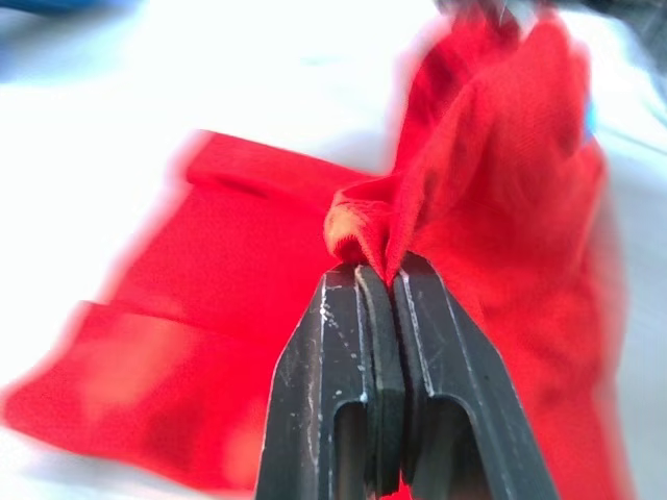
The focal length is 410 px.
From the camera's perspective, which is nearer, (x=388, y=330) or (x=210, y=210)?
(x=388, y=330)

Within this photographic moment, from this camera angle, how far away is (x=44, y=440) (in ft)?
0.474

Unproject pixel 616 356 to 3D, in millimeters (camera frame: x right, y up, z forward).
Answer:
(127, -48, 182)

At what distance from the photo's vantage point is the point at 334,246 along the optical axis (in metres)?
0.092

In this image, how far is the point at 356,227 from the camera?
3.35 inches

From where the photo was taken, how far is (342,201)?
0.102 meters

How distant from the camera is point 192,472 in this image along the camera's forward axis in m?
0.136

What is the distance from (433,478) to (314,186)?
18.2 cm

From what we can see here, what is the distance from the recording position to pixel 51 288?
210 millimetres

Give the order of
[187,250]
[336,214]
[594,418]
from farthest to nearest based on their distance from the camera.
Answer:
[187,250]
[594,418]
[336,214]

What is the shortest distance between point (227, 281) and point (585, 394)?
6.34 inches

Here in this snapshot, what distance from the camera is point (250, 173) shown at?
232 millimetres

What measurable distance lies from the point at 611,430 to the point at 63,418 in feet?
0.691

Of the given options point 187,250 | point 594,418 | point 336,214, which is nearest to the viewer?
point 336,214

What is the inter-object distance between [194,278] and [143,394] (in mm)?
60

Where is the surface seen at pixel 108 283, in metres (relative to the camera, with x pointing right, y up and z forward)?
(-0.108, -0.017, 0.196)

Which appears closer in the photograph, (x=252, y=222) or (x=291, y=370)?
(x=291, y=370)

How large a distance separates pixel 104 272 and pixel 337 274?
0.570 ft

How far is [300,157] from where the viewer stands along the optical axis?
244 mm

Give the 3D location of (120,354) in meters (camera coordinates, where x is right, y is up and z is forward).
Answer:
(-0.086, -0.043, 0.164)

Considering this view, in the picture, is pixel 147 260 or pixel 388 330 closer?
pixel 388 330

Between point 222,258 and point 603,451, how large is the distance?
183 mm

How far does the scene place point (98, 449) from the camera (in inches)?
5.41
